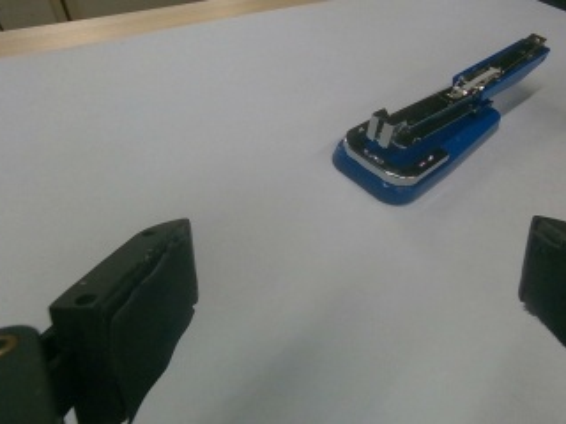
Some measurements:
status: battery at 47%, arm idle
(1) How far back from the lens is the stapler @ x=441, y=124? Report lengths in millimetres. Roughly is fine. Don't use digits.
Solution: two hundred twenty-seven millimetres
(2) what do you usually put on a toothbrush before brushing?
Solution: toothpaste
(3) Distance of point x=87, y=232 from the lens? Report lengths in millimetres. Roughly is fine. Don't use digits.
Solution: one hundred ninety-two millimetres
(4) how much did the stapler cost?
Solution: can't tell from the photo
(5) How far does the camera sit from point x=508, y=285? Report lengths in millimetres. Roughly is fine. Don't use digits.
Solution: one hundred eighty millimetres
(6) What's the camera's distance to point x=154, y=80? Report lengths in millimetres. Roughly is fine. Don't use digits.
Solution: two hundred eighty-seven millimetres
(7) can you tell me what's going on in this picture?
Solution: a blue stapler with its top flipped open is lying on a plain white surface, toward the upper right. two dark gripper fingers stick in from the left and right edges, and they aren't holding anything. there's a strip of light wood along the top left.
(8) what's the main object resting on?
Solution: a plain white surface
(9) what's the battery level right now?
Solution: 47%
